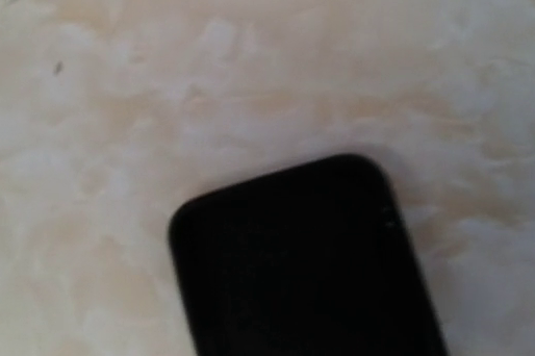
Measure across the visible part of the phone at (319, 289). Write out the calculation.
Physical size ≈ 7.7 cm
Endpoints: (190, 326), (416, 263)
Size in the image = √((416 − 190)² + (326 − 263)²) = 235 px
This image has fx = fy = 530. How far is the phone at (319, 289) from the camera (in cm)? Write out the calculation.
Distance = focal length × physical size / size in the image = 530 × 7.7 / 235 = 17.4 cm
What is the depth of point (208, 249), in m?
0.17
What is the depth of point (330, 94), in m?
0.19
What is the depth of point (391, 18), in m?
0.20
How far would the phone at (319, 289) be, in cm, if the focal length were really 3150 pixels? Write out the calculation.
Distance = focal length × physical size / size in the image = 3150 × 7.7 / 235 = 103.2 cm
